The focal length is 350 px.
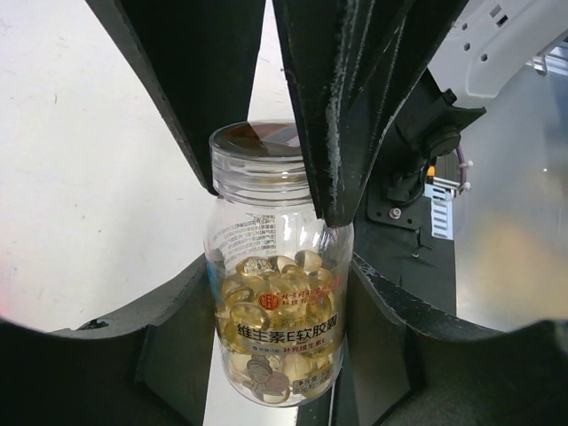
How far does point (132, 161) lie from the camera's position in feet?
1.312

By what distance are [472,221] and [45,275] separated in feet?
1.627

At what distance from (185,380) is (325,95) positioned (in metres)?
0.081

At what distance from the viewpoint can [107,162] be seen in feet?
1.295

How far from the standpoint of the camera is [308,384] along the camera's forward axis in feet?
0.410

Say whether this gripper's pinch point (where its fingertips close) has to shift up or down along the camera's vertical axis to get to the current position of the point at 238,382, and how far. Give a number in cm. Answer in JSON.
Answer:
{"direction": "down", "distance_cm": 4.4}

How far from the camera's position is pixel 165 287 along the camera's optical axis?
0.333 ft

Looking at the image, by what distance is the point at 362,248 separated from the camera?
40.9 cm

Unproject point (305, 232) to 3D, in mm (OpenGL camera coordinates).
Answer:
(6, -4, -104)

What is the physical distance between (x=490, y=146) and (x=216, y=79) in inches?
20.29

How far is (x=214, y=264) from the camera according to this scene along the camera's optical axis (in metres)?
0.113

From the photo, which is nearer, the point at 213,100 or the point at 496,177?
the point at 213,100

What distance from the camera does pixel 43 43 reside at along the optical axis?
438mm

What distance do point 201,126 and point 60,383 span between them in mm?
78

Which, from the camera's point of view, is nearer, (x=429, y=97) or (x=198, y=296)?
(x=198, y=296)

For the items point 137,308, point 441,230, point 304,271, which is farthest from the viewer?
point 441,230

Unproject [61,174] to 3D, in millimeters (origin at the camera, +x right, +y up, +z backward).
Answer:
(-248, 49, -380)

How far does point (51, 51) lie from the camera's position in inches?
17.15

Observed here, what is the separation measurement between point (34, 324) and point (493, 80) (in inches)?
18.37

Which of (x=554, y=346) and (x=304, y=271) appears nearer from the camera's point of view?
(x=554, y=346)

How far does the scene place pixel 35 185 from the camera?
0.370m

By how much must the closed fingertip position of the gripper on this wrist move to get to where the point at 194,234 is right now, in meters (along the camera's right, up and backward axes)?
(-0.099, -0.001, -0.232)

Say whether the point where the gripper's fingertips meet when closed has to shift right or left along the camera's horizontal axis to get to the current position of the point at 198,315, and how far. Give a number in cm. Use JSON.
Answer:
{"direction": "left", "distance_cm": 2.5}

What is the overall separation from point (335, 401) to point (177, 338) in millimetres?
308

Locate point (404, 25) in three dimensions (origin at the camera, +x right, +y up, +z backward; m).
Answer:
(0.029, 0.047, -0.084)

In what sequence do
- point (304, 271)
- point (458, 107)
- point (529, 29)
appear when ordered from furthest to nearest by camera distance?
1. point (458, 107)
2. point (529, 29)
3. point (304, 271)

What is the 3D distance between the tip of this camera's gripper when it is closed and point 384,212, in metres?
0.301
